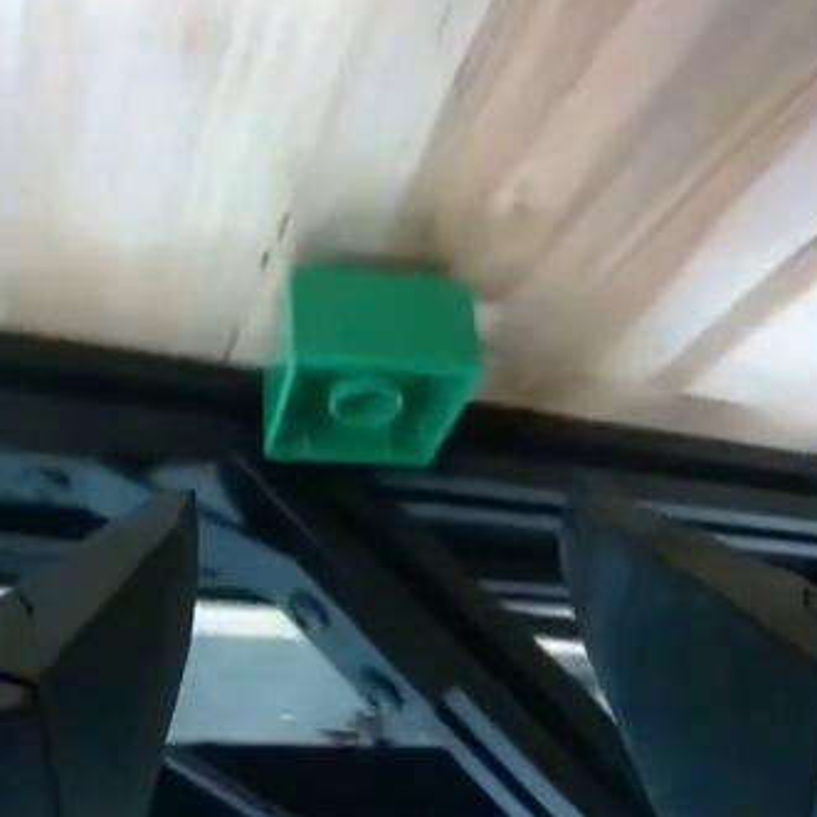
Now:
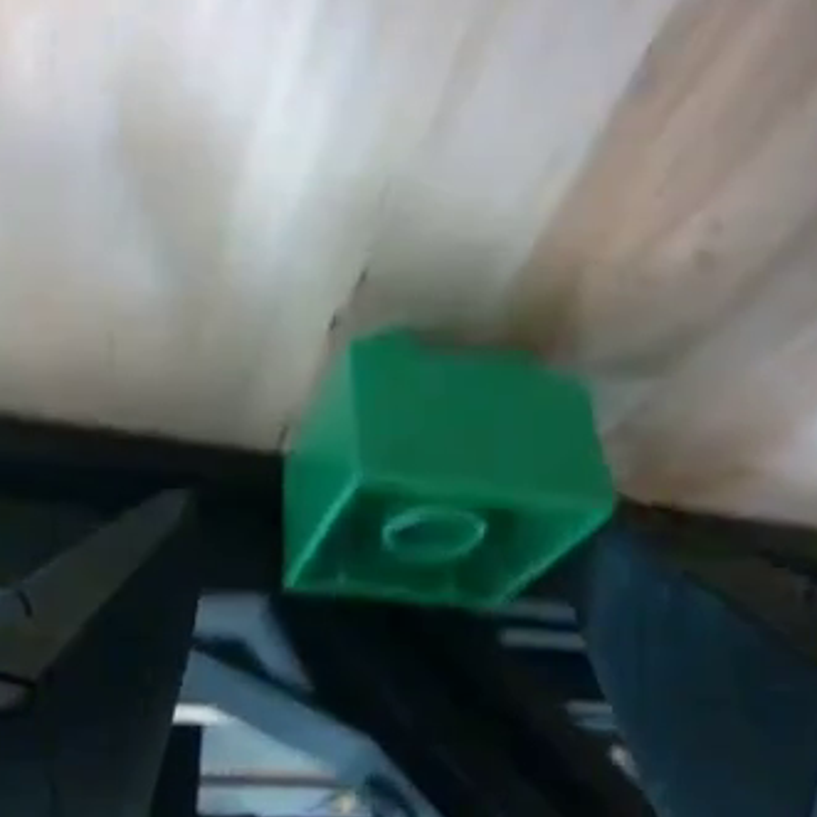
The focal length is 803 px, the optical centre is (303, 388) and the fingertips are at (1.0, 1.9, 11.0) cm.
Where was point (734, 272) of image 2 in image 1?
[544, 219]
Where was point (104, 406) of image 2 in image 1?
[97, 326]
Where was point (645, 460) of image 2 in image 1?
[506, 370]
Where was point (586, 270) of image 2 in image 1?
[441, 215]
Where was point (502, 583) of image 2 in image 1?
[426, 445]
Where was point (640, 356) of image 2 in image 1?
[489, 285]
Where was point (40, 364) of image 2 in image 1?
[51, 293]
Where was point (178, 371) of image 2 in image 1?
[152, 298]
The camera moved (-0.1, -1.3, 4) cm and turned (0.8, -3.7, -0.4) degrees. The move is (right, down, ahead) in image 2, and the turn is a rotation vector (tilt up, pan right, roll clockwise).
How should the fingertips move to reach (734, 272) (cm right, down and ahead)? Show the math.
Match in image 1: (544, 219)
Lens distortion: small
Corrected for the turn = (544, 219) rotated by (-0.8, 3.7, 0.4) degrees = (602, 229)
Disparity in x = 602 − 734 = -132 px
Pixels from centre = 602 − 303 = 299 px
Depth = (focal length × move right − pixels from centre × move ahead) ÷ disparity = (803 × (-0.1) − 299 × 4) ÷ (-132) = (-80.3 − 1196) ÷ (-132) = -1276.3 ÷ (-132) = 9.7 cm
Right of the camera = (x − centre x) × depth ÷ focal length = (734 − 303) × 9.7 ÷ 803 = 5.2 cm
Down from the camera = (y − centre y) × depth ÷ focal length = (272 − 388) × 9.7 ÷ 803 = -1.4 cm
From the fingertips = (right, down, depth) − fingertips = (5.2, -1.4, 9.7) − (1.0, 1.9, 11.0) = (4.2, -3.3, -1.3) cm
Between the fingers? no
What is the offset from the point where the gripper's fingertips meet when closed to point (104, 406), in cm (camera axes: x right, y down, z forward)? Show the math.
Match in image 1: (97, 326)
Lens distortion: small
Corrected for the turn = (97, 326) rotated by (-0.8, 3.7, 0.4) degrees = (152, 337)
Disparity in y = 337 − 406 = -69 px
Pixels from centre = 337 − 388 = -51 px
Depth = (focal length × move down − pixels from centre × move ahead) ÷ disparity = (803 × (-1.3) − (-51) × 4) ÷ (-69) = (-1043.9 − (-204)) ÷ (-69) = -839.9 ÷ (-69) = 12.2 cm
Right of the camera = (x − centre x) × depth ÷ focal length = (104 − 303) × 12.2 ÷ 803 = -3.0 cm
Down from the camera = (y − centre y) × depth ÷ focal length = (406 − 388) × 12.2 ÷ 803 = 0.3 cm
From the fingertips = (right, down, depth) − fingertips = (-3.0, 0.3, 12.2) − (1.0, 1.9, 11.0) = (-4.0, -1.6, 1.2) cm
Between the fingers? no
